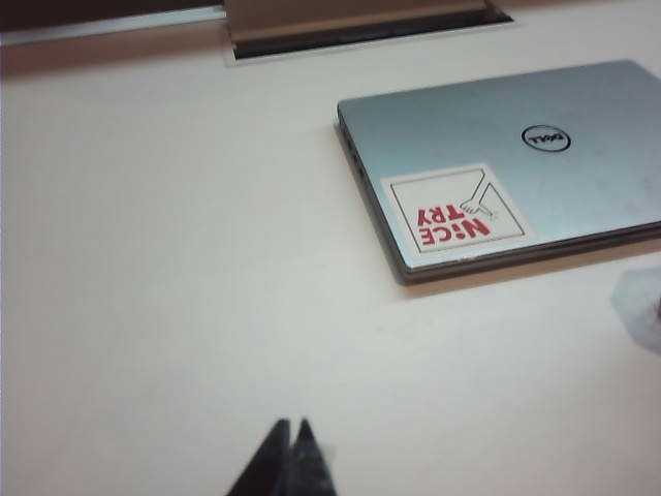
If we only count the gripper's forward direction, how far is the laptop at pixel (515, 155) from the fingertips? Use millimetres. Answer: 317 mm
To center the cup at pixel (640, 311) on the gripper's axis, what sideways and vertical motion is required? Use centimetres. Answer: right by 20.3 cm; down by 10.4 cm
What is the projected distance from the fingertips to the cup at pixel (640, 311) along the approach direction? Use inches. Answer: 7.3 in
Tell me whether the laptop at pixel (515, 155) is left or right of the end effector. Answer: right
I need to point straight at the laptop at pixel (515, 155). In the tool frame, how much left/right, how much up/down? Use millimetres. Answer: right by 153 mm; down by 42 mm
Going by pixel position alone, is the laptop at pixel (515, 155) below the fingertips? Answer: no
